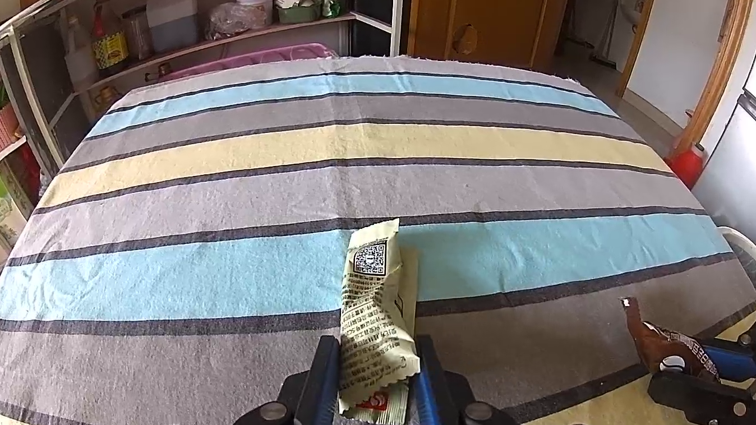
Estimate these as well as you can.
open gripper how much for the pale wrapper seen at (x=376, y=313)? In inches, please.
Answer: 1.1in
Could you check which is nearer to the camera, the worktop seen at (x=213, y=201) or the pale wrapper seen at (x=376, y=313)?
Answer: the pale wrapper
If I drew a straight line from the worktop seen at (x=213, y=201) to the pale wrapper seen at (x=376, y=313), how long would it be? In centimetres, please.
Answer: 12.1cm
